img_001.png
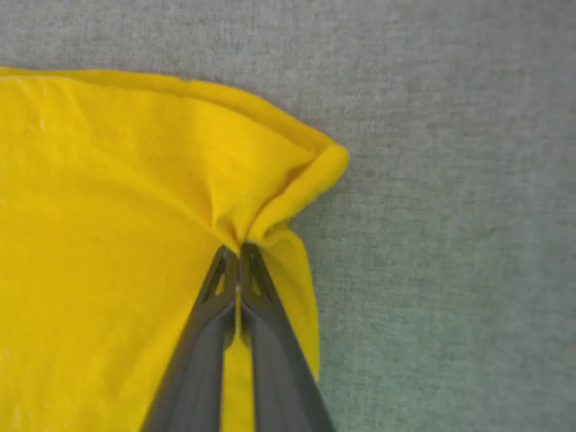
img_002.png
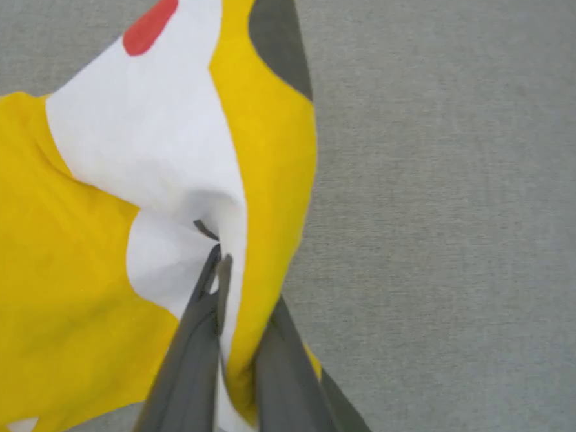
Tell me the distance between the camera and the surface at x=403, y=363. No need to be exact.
177 millimetres.

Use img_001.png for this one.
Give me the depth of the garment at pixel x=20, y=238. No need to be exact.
105 millimetres.

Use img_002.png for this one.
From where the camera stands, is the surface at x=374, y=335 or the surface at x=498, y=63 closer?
The surface at x=374, y=335.

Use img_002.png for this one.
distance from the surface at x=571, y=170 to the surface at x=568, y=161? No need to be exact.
6 millimetres.

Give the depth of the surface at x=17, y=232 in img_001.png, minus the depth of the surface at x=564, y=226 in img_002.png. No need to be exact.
-108 millimetres.

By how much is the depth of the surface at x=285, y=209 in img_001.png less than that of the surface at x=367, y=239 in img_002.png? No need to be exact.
79 millimetres.

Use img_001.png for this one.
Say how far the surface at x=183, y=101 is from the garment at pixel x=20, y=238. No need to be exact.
80 millimetres.

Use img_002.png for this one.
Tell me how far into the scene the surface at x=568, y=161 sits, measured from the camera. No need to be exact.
223 millimetres.

